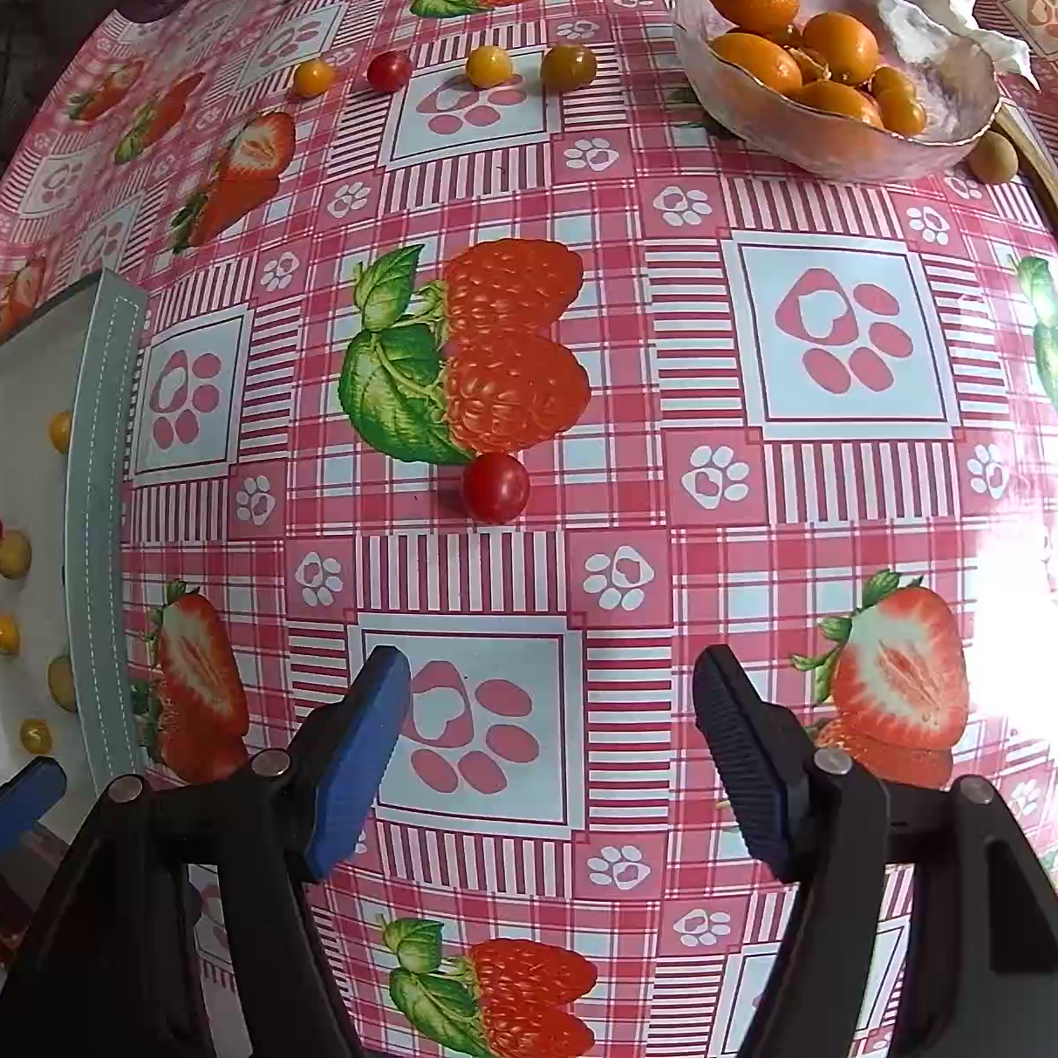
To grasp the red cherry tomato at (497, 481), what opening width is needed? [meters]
0.018 meters
